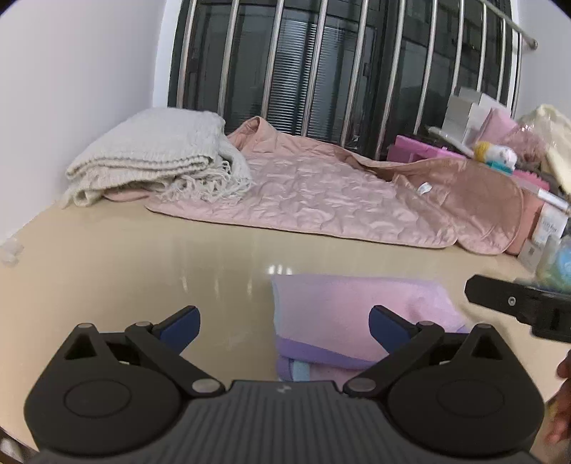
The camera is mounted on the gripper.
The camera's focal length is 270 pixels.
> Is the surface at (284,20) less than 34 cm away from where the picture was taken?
No
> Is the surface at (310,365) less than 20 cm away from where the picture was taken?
Yes
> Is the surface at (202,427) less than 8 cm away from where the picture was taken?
Yes
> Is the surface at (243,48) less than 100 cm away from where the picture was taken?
Yes
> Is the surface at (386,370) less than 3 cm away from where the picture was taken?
No
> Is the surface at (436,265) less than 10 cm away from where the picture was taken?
No
